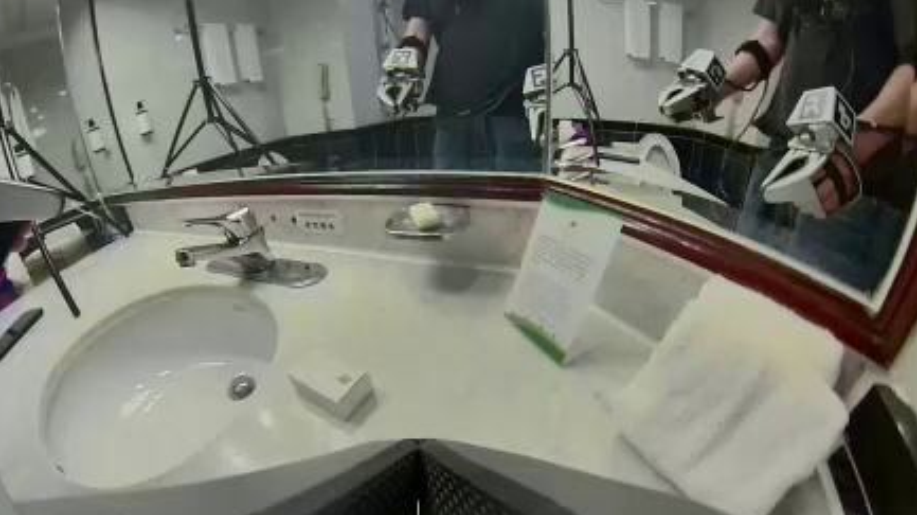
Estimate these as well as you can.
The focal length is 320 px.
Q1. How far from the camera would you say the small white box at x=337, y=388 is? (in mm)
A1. 256

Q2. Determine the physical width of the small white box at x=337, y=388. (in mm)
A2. 47

